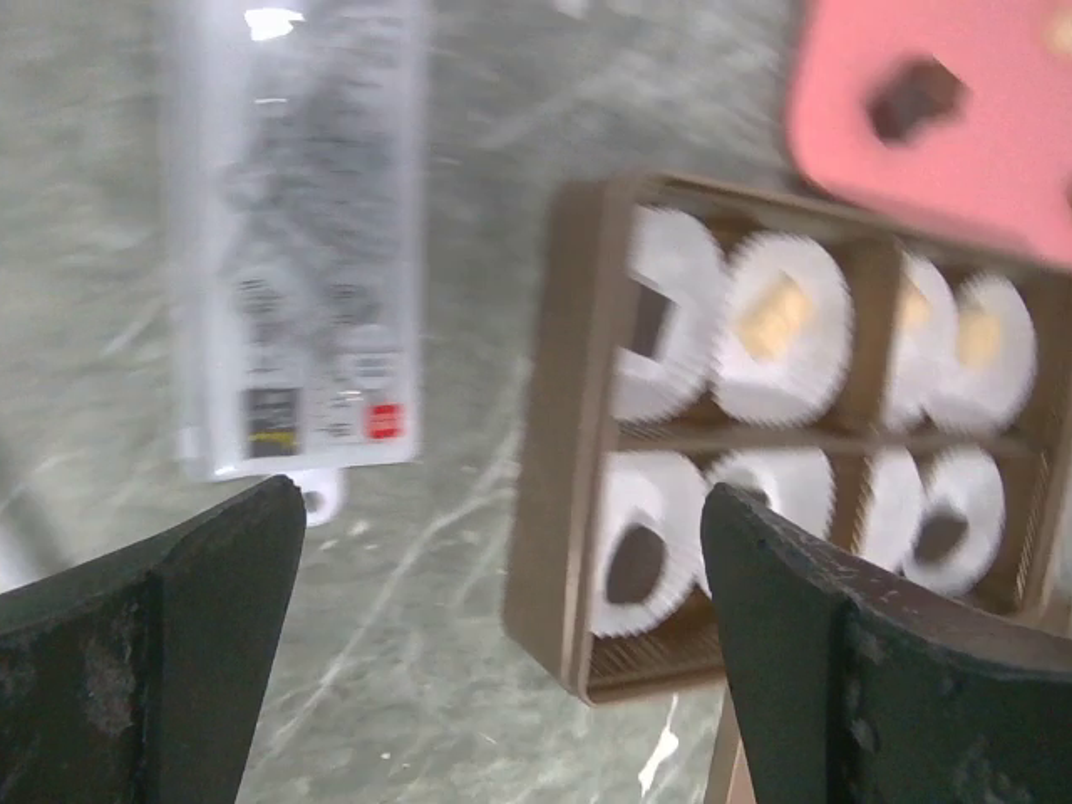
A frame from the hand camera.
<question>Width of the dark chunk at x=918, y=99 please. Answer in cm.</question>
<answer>Approx. 2.9 centimeters</answer>
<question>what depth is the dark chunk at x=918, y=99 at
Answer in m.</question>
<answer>Approx. 0.353 meters</answer>
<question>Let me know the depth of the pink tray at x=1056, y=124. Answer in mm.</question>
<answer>Approx. 435 millimeters</answer>
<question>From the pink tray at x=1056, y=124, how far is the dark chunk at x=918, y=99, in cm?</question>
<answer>Approx. 15.3 centimeters</answer>
